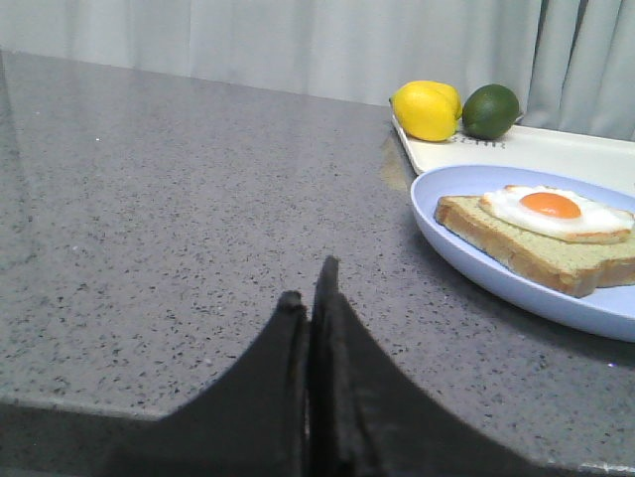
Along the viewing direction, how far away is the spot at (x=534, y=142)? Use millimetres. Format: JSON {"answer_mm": 666}
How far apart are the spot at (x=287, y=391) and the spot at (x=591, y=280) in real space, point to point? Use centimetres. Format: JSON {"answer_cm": 28.1}
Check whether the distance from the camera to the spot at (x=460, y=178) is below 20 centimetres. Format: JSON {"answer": false}
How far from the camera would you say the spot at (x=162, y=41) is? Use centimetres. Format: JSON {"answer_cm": 73.8}
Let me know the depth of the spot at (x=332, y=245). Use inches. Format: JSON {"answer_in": 12.8}
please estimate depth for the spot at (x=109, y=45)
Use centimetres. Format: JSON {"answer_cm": 74.7}
